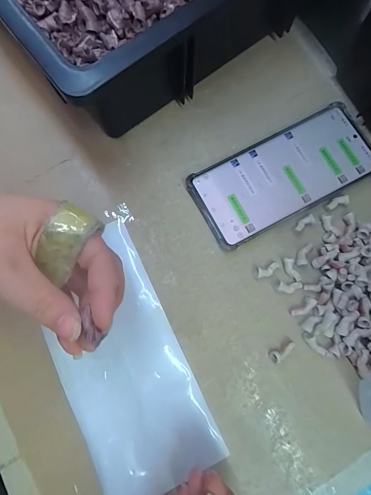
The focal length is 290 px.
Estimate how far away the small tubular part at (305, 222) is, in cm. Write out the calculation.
Edges: (294, 229), (314, 217)
Physical size ≈ 2.2 cm
Apparent size = √((314 − 294)² + (229 − 217)²) = 23 px
Depth = focal length × physical size / apparent size = 290 × 2.2 / 23 = 27.7 cm
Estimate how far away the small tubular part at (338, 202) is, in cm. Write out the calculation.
Edges: (325, 207), (349, 199)
Physical size ≈ 2.3 cm
Apparent size = √((349 − 325)² + (207 − 199)²) = 25 px
Depth = focal length × physical size / apparent size = 290 × 2.3 / 25 = 26.7 cm
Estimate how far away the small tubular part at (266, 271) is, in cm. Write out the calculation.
Edges: (253, 274), (279, 266)
Physical size ≈ 2.4 cm
Apparent size = √((279 − 253)² + (274 − 266)²) = 27 px
Depth = focal length × physical size / apparent size = 290 × 2.4 / 27 = 25.8 cm
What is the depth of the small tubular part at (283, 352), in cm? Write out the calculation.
Edges: (268, 357), (295, 345)
Physical size ≈ 2.4 cm
Apparent size = √((295 − 268)² + (357 − 345)²) = 30 px
Depth = focal length × physical size / apparent size = 290 × 2.4 / 30 = 23.2 cm
